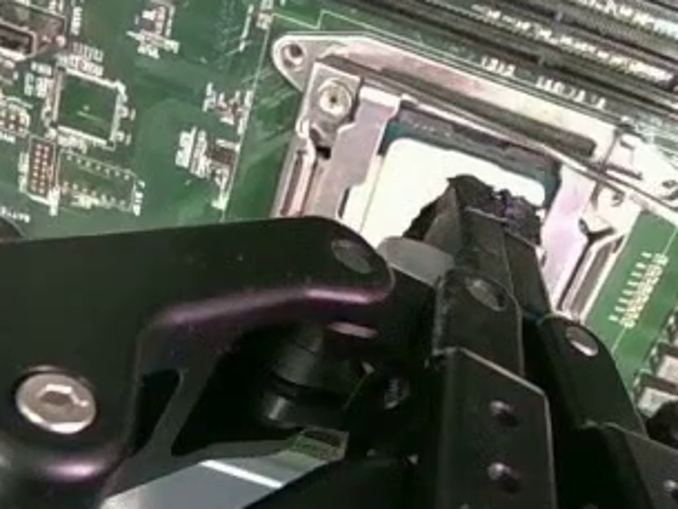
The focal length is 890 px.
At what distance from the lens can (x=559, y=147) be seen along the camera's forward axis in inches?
7.93

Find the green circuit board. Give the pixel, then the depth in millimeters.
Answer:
[90, 23], 213 millimeters

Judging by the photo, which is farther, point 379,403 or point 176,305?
point 379,403

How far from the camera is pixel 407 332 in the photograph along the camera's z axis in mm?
113

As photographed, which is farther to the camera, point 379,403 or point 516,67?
point 516,67

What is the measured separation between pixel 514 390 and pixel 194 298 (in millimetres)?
36

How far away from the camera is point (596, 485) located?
95 mm

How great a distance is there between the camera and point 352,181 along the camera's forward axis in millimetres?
210

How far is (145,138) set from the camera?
0.732ft

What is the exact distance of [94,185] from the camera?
0.760 ft

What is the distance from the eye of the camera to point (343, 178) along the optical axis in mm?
211

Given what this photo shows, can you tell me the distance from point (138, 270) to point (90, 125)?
144 mm

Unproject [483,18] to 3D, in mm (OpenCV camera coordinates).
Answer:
(32, -52, 193)

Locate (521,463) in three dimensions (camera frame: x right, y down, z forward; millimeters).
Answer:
(18, 20, 83)

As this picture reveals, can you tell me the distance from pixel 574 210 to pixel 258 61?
0.081 m

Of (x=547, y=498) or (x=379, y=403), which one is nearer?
(x=547, y=498)

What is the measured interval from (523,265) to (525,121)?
7.0cm

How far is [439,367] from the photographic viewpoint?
0.096m
